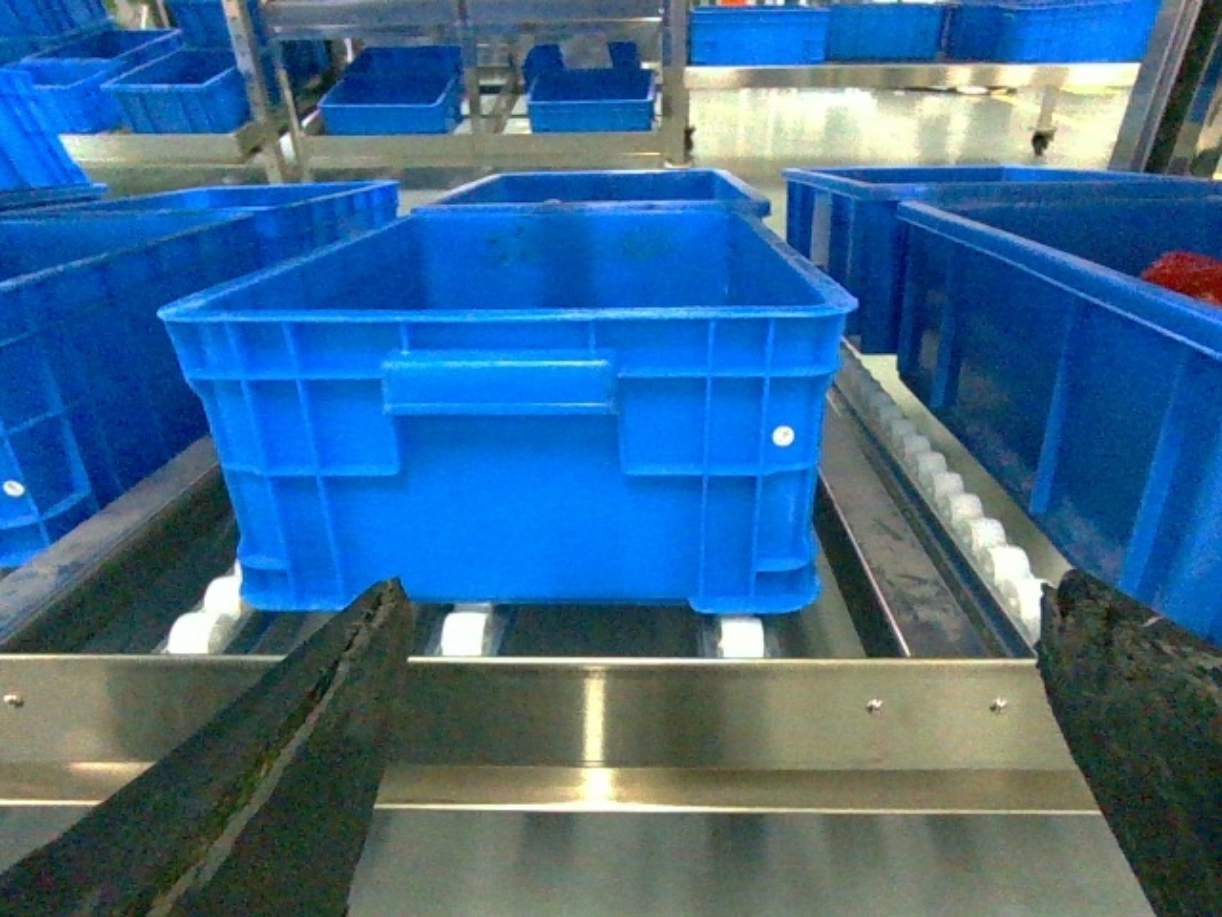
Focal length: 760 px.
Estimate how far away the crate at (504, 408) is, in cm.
35.7
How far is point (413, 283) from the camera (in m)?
0.692
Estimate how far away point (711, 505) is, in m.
0.363
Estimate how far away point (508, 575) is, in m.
0.386
